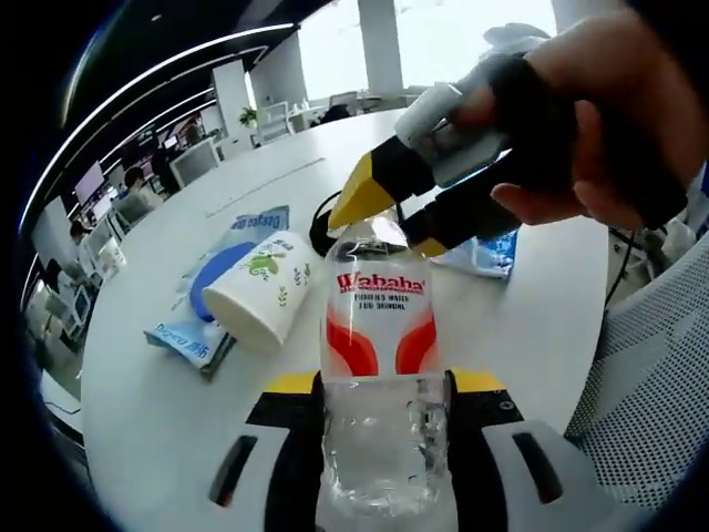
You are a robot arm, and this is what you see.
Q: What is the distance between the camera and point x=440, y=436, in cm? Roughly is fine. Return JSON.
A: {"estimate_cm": 7}
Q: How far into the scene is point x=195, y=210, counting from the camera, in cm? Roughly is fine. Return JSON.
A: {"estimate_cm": 44}
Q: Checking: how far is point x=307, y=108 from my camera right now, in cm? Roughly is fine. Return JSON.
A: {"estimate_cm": 276}
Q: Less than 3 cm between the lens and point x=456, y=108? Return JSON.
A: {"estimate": false}
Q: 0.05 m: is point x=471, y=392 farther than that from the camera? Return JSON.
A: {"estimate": true}
